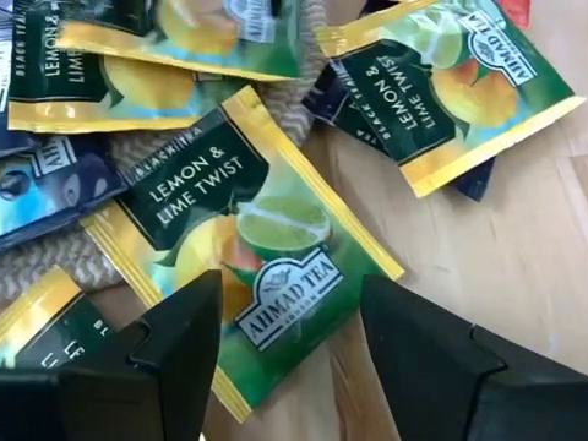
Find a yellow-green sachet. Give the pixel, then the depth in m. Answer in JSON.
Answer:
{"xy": [235, 239], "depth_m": 0.118}

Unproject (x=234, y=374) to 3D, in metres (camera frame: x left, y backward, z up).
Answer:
(0.017, -0.109, -0.043)

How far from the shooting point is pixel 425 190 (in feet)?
0.428

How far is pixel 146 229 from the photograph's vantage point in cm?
11.6

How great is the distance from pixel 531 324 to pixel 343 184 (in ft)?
0.236

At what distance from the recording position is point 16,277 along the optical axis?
10.9 centimetres

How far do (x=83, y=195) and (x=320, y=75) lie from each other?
0.292ft

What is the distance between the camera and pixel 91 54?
12.3 cm

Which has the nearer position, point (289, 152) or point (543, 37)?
point (289, 152)

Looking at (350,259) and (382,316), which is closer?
(382,316)

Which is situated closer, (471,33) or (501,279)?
(501,279)

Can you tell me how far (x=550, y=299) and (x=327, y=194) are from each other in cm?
7.7

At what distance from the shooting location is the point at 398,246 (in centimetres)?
13.1

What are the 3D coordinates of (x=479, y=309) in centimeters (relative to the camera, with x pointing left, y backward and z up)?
(-5.7, -12.6, -2.7)

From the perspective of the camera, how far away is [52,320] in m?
0.107

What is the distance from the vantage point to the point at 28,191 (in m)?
0.110

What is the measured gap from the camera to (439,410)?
0.236ft

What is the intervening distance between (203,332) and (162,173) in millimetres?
59

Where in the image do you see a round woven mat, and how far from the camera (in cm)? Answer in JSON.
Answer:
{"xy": [49, 261], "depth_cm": 11.1}
